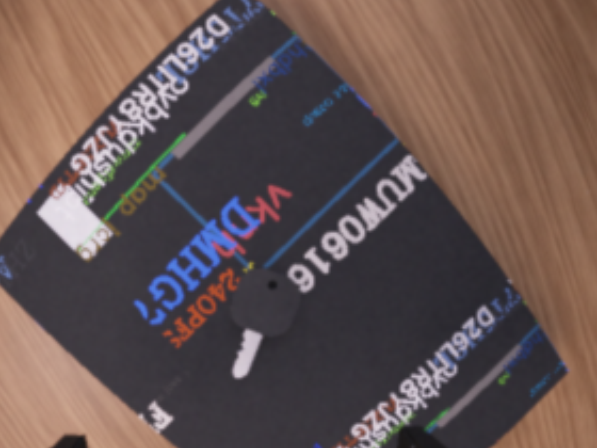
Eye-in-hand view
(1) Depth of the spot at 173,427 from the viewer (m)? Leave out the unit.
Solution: 0.195
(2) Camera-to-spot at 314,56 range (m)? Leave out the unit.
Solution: 0.190
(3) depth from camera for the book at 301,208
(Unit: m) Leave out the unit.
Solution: 0.194
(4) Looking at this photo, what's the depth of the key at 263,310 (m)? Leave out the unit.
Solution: 0.192
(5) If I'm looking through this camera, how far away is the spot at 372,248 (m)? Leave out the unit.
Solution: 0.199
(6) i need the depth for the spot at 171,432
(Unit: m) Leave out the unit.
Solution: 0.195
